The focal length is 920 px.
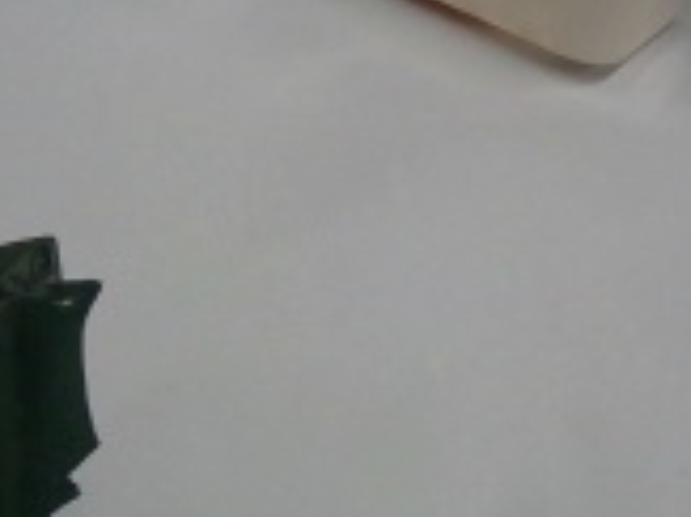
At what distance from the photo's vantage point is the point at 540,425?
0.693 feet

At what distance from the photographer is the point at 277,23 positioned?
1.122 ft

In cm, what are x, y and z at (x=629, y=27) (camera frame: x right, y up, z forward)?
(10.8, 8.8, 34.2)

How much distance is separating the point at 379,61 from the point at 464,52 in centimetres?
4.0

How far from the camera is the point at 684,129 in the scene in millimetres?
344

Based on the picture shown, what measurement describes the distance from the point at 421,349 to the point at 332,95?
0.12 meters

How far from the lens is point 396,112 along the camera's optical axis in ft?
1.02

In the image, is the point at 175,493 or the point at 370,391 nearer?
the point at 175,493

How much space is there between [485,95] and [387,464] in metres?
0.18

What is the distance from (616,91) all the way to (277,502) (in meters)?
0.24

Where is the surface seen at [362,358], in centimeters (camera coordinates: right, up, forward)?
(0.4, -2.3, 21.8)

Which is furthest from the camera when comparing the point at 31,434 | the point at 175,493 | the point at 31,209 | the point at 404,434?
the point at 31,209

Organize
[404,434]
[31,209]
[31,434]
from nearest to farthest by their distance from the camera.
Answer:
[31,434] → [404,434] → [31,209]

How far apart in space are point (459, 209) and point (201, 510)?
12.9cm

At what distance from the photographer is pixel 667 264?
10.70 inches

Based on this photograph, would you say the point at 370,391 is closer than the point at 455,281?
Yes

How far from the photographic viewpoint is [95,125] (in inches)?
10.64

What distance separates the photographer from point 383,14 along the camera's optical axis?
36.7 cm

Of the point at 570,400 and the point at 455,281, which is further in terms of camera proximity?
the point at 455,281

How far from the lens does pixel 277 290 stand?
0.23m

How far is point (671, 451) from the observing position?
21.3cm

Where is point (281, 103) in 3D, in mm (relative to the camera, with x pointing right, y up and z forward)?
(-20, 50, 299)

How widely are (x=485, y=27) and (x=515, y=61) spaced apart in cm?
2.9
